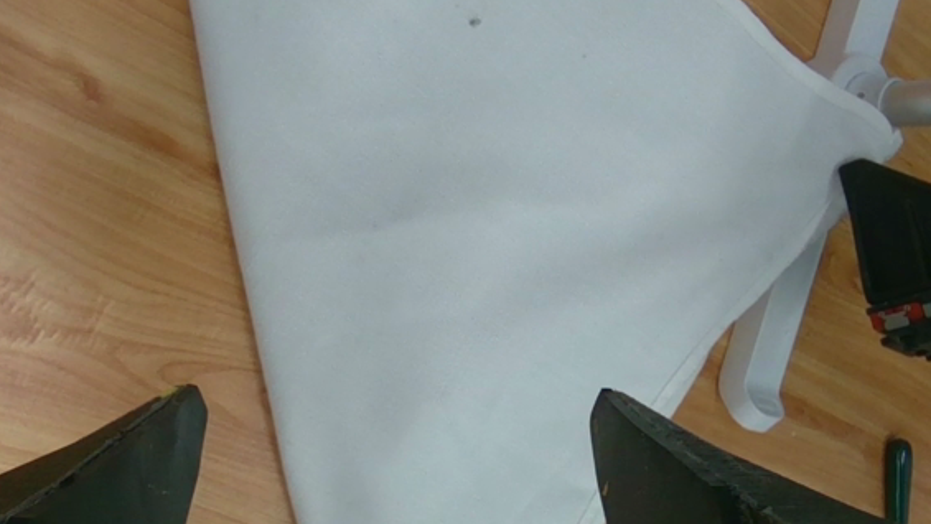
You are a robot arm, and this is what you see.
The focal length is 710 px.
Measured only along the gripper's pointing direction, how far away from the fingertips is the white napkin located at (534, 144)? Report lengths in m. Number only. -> 0.199
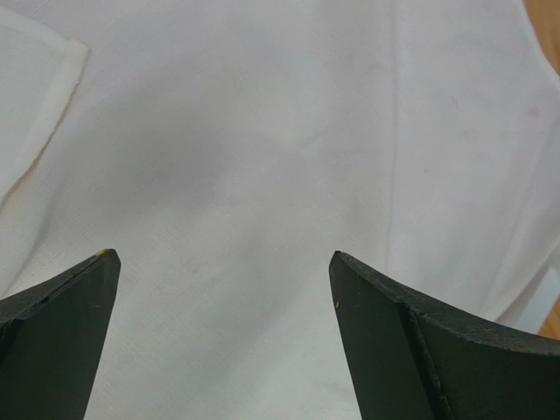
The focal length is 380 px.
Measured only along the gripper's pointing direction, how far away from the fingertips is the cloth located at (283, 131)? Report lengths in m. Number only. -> 0.111
